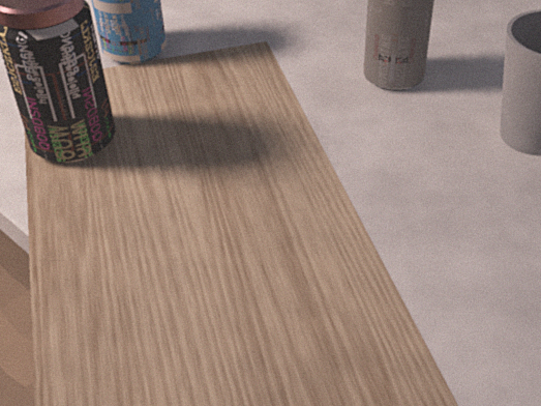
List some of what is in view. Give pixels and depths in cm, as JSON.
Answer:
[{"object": "jar", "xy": [53, 63], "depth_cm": 50.9}]

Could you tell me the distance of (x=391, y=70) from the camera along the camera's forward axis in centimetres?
61.5

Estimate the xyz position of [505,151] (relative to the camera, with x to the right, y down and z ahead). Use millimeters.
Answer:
(180, -39, 568)

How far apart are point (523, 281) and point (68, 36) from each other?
0.341m

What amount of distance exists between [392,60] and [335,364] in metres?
0.281

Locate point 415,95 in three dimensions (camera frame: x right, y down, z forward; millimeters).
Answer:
(123, -91, 626)

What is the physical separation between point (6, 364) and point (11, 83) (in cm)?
75.5

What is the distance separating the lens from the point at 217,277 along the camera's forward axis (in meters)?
0.483

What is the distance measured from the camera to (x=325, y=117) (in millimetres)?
607

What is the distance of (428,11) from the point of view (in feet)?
1.926

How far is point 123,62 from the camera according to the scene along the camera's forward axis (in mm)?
671

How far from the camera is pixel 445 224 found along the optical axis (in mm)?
513

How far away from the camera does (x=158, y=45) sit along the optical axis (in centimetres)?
67.2

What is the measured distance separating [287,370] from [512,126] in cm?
26.4

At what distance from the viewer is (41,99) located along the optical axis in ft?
1.730
